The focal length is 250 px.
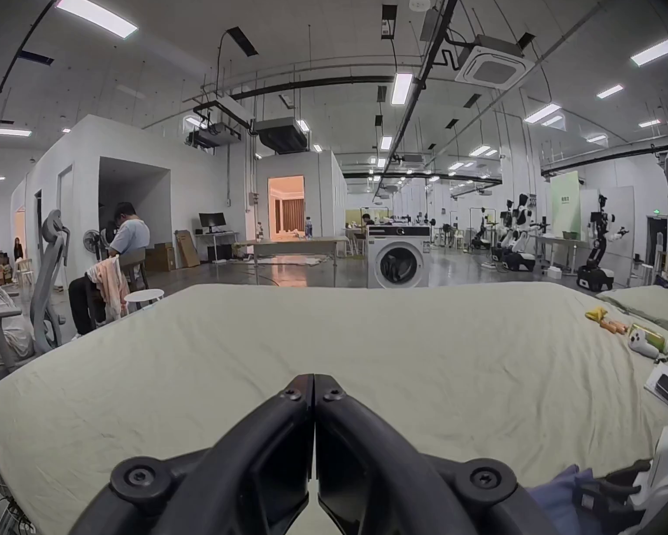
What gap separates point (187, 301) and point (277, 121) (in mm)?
5755

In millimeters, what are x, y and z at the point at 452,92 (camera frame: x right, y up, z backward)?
(3832, 5470, -5984)

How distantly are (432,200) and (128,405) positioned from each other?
28.319ft

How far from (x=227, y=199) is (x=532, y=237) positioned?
7622 mm

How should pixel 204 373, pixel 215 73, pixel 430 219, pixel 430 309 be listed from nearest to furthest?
pixel 204 373 → pixel 430 309 → pixel 215 73 → pixel 430 219

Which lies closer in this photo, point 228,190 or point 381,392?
point 381,392

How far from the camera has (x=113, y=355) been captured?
402mm

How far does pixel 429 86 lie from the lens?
5.843m

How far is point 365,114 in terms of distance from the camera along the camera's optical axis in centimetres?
792.2

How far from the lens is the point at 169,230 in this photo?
15.343 ft

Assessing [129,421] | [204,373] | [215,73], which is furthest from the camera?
[215,73]

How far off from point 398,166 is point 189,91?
7.190m

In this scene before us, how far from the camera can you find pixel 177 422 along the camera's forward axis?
0.274m

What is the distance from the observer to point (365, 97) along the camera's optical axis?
6.811m

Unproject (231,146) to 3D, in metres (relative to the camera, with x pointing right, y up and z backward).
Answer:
(-2.879, 3.498, -6.127)

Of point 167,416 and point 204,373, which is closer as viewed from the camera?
point 167,416

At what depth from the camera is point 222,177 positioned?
20.649 ft

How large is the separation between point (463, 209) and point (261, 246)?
7645mm

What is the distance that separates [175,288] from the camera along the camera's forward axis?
3.275 metres

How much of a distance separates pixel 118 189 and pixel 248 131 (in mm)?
3908

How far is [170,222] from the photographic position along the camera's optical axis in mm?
4646

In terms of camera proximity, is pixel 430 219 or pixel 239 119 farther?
pixel 430 219

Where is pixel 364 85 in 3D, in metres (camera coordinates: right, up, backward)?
(1.006, 5.475, -6.126)
